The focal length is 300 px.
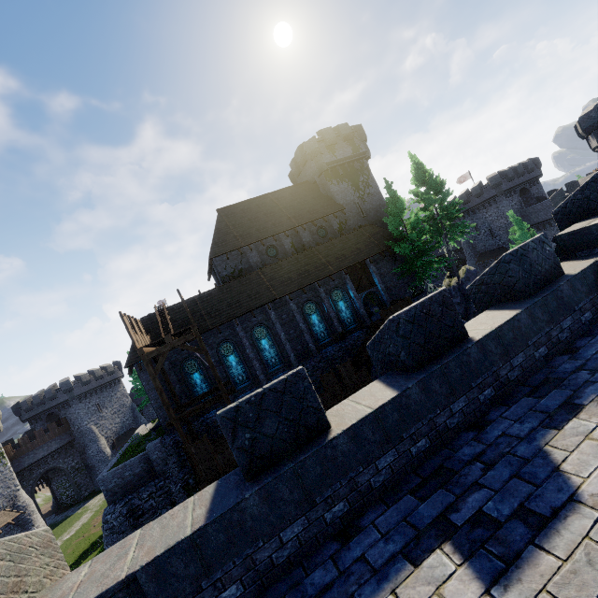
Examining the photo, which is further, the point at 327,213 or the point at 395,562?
the point at 327,213

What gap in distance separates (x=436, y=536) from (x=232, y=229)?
29.4 meters

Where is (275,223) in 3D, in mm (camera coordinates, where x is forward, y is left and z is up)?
(30594, 2438, 7696)

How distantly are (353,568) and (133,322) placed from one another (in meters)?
18.0

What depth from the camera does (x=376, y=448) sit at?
4180mm

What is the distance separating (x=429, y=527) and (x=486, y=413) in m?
2.25

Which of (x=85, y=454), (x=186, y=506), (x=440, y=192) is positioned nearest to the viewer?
(x=186, y=506)

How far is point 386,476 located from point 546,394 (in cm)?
282

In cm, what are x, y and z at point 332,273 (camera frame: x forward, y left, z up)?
(2744, -304, 236)

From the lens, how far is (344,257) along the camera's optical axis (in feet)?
94.5

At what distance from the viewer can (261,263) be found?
95.5 ft

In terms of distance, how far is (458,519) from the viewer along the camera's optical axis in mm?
3279

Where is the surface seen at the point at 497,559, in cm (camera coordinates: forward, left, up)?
(273, -181, -238)

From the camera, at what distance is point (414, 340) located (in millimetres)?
4953

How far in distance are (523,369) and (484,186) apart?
170 ft

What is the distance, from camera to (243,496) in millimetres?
3631

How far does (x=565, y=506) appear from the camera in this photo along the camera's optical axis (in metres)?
2.91

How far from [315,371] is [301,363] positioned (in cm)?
141

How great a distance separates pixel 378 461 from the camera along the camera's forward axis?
4.18 meters

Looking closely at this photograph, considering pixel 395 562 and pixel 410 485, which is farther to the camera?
pixel 410 485

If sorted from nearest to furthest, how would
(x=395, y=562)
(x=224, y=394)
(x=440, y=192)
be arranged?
(x=395, y=562), (x=224, y=394), (x=440, y=192)

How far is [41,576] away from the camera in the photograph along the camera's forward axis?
3.75m

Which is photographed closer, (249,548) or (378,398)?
(249,548)
